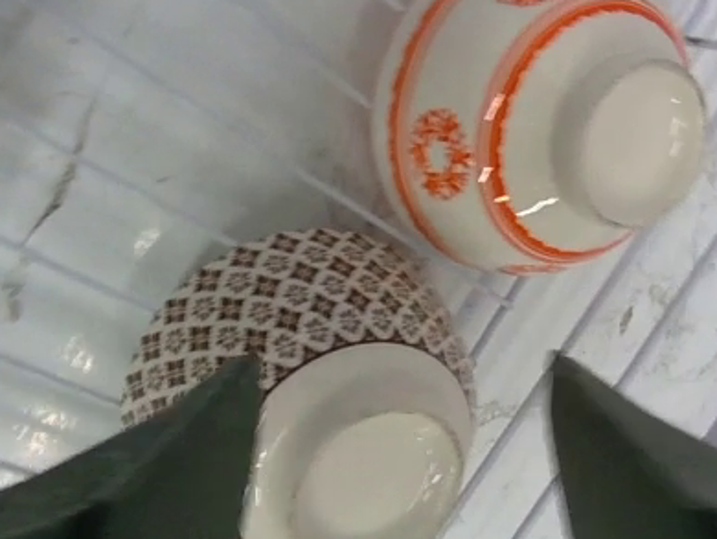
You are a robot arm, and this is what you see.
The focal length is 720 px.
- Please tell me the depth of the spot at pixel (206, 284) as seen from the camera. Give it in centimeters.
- 22.7 cm
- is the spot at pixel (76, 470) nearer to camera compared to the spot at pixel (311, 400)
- Yep
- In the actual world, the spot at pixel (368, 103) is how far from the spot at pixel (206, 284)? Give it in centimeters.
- 8.3 cm
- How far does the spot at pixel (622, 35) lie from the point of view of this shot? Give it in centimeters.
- 19.2 cm
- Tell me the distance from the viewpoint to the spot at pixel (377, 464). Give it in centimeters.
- 19.6 cm
